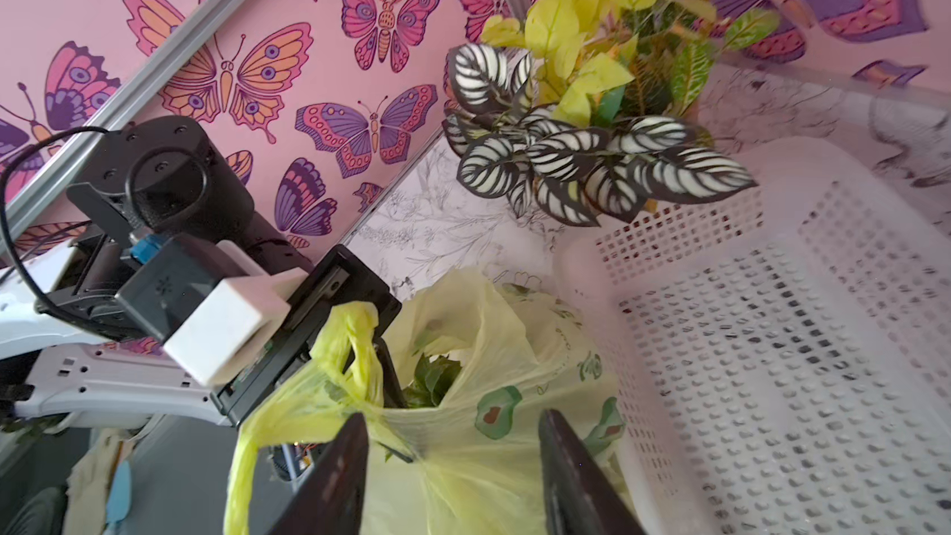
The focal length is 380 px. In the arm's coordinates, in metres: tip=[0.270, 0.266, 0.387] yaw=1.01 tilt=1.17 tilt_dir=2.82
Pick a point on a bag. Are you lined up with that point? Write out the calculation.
Bag: pixel (505, 356)
Spot straight below the gripper: (645, 503)
Gap right in the picture ≈ -0.022 m
Gap up in the picture ≈ 0.050 m
Picture right, in the arm's axes = (cos(yaw), sin(yaw)) = (cos(1.01), sin(1.01)) = (0.532, 0.847)
Picture up, in the arm's axes = (-sin(yaw), cos(yaw)) = (-0.847, 0.532)
Move = gap right × picture right + gap up × picture up = -0.022 × (0.532, 0.847) + 0.050 × (-0.847, 0.532) = (-0.054, 0.008) m
New position = tip + move = (0.270, 0.266) + (-0.054, 0.008) = (0.216, 0.274) m
Distance to move = √((-0.054)² + 0.008²) = 0.055 m
Lined up (within 0.02 m)? 0.055 ≥ 0.02, so no
